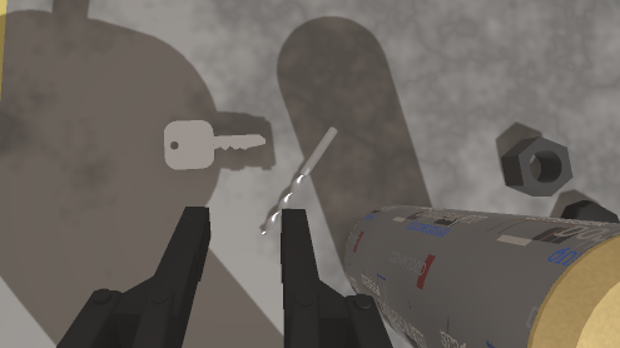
Operator: How far is the key at pixel [199, 144] from the can at pixel [525, 299]?
Robot: approx 14.9 cm
Operator: In the actual world, the nut at pixel [549, 163] is how far from the spot at [207, 103]?
Robot: Approximately 17.4 cm.
Operator: Need depth of the can at pixel [525, 299] from the camera.
Robot: The can at pixel [525, 299] sits about 7.6 cm away.
Operator: depth from camera for the spot at [196, 142]
Robot: It's about 18.7 cm away.
Operator: How far does the spot at [122, 217] lie from the point of view of this shot?
Robot: Maybe 18.3 cm.
